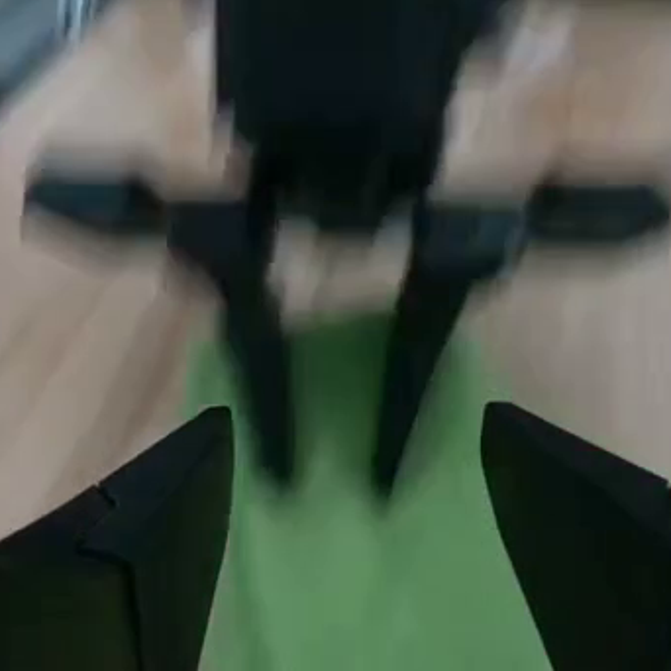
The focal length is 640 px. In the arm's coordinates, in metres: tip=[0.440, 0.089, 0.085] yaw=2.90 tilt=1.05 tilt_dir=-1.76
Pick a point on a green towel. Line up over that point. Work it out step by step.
Green towel: pixel (363, 583)
Where the gripper would land: (363, 600)
Error right in the picture ≈ 0.001 m
Error up in the picture ≈ 0.004 m
Picture right, in the arm's axes = (cos(yaw), sin(yaw)) = (cos(2.90), sin(2.90)) = (-0.971, 0.239)
Picture up, in the arm's axes = (-sin(yaw), cos(yaw)) = (-0.239, -0.971)
Move = error right × picture right + error up × picture up = 0.001 × (-0.971, 0.239) + 0.004 × (-0.239, -0.971) = (-0.002, -0.004) m
Target = tip + move = (0.440, 0.089) + (-0.002, -0.004) = (0.438, 0.085) m
Length of the move = √((-0.002)² + (-0.004)²) = 0.004 m
Lined up before moving (within 0.02 m)? 0.004 < 0.02, so yes
